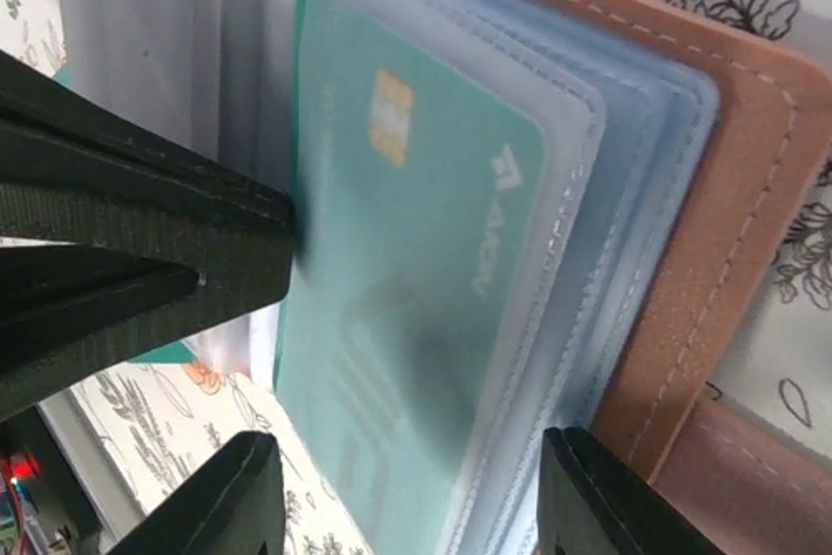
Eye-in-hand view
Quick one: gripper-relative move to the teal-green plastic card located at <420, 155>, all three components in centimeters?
Left 0 cm, up 4 cm, forward 1 cm

